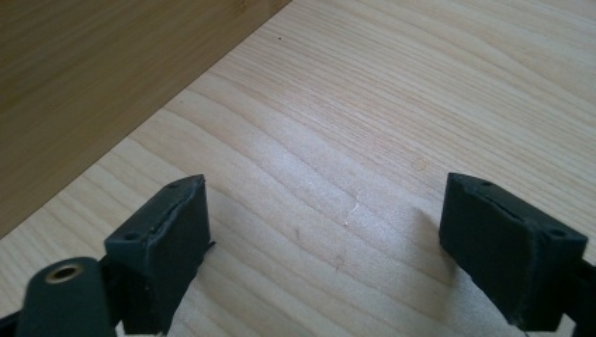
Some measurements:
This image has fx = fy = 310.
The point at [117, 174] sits 11.3 cm from the camera.
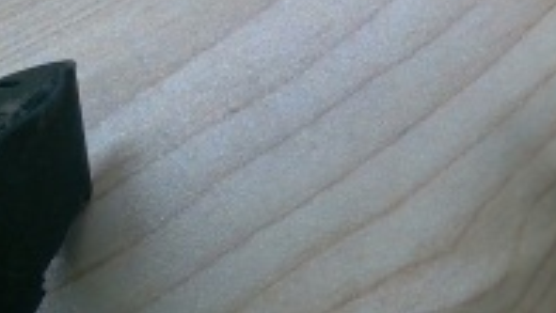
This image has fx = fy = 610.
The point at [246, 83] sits 10.6 cm from the camera.
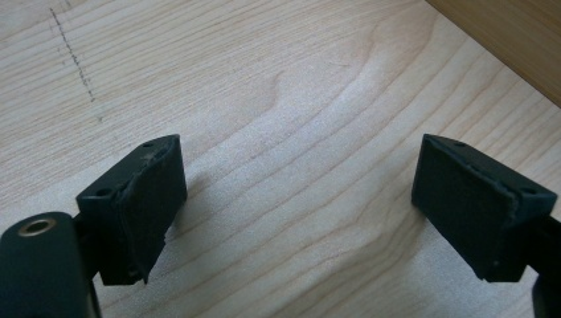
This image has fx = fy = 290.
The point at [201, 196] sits 9.8 cm from the camera.
